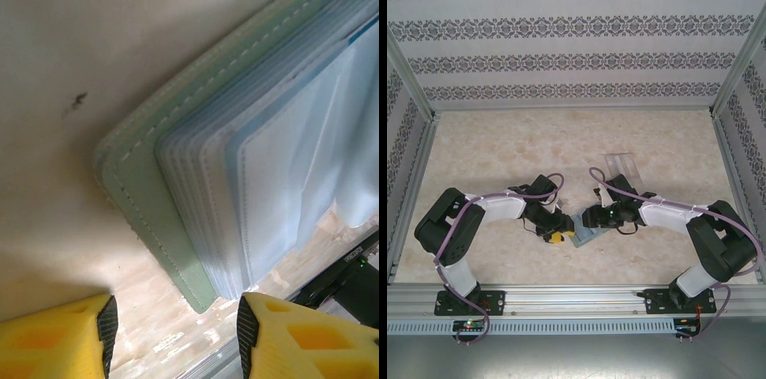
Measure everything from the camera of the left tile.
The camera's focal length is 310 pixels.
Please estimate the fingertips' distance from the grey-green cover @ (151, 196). ~4.6 cm
